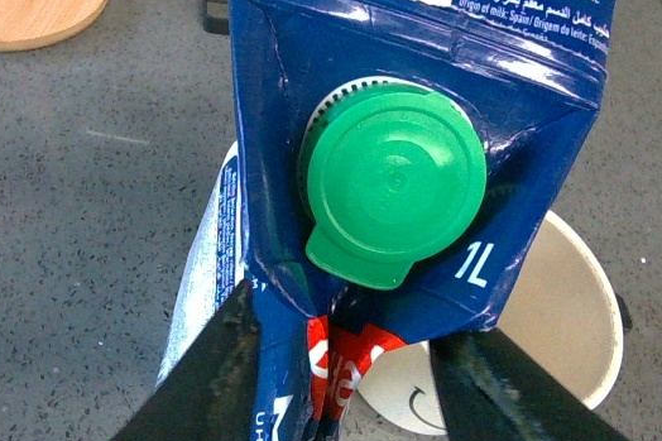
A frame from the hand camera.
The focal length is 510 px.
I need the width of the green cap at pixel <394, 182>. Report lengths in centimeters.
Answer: 2.8 cm
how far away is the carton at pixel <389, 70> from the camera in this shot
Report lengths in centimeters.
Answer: 8.2 cm
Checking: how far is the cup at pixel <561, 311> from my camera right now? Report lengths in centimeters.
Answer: 21.6 cm
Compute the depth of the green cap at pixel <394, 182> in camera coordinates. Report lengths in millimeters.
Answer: 79 mm
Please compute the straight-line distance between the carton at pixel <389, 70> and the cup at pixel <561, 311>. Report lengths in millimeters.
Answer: 184 mm
